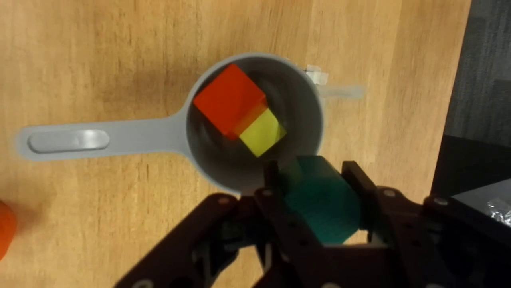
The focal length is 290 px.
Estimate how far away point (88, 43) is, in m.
0.197
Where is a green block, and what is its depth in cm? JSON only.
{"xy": [325, 210], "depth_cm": 13.5}
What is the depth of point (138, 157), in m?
0.219
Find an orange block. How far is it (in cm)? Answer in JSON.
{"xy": [228, 98], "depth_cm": 16.3}
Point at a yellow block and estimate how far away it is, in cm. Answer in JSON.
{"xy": [262, 134], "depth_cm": 20.1}
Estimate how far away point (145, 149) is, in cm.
16.2
